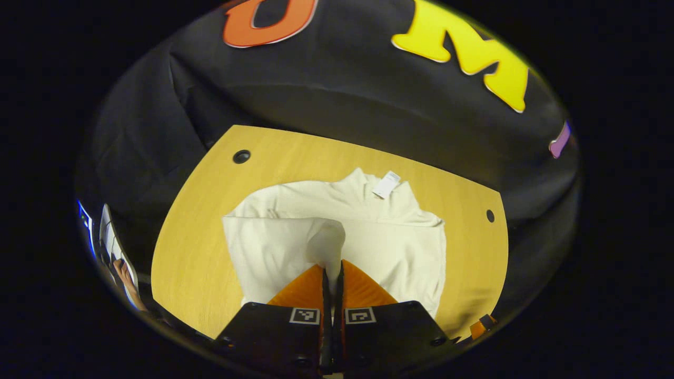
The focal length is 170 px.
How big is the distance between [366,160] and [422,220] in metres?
0.220

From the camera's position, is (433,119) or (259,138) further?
(259,138)

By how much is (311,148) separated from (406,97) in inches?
11.22

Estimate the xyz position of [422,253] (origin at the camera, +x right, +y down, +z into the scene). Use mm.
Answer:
(185, 146, 308)

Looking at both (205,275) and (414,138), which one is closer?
(205,275)

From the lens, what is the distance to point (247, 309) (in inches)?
2.53

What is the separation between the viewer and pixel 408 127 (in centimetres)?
32.9

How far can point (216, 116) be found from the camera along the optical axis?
0.432 meters

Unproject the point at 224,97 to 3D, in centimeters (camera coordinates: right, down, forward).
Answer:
(-34.6, -34.0, 35.2)

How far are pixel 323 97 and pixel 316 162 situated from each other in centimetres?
18.5

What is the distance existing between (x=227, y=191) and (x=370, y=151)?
391 millimetres

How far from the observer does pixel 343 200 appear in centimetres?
35.6

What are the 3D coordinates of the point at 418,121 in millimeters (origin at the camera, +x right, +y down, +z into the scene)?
(181, -181, 306)

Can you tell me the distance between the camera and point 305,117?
38.2 centimetres

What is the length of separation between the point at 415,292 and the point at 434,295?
0.061m

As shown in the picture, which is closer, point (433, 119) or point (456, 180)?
point (433, 119)

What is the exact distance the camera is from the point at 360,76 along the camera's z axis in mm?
249

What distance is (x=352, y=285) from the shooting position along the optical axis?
4.28 inches

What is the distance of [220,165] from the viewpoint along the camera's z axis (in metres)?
0.393

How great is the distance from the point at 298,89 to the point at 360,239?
38.9 centimetres

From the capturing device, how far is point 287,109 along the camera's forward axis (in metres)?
0.366
